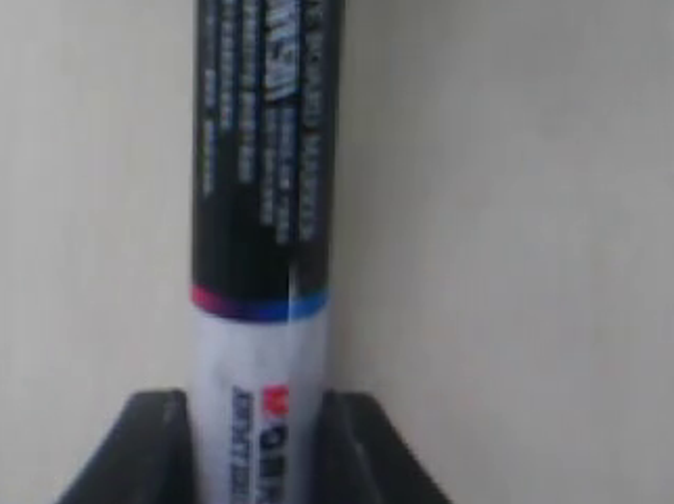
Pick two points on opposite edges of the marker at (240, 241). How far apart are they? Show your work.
True size ~ 1.3 cm
Edges: (193, 241), (327, 243)
Size in the image = sqrt((327 - 193)**2 + (243 - 241)**2) = 134 px
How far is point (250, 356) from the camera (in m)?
0.097
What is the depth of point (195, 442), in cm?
10.4
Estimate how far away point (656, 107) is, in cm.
10.4
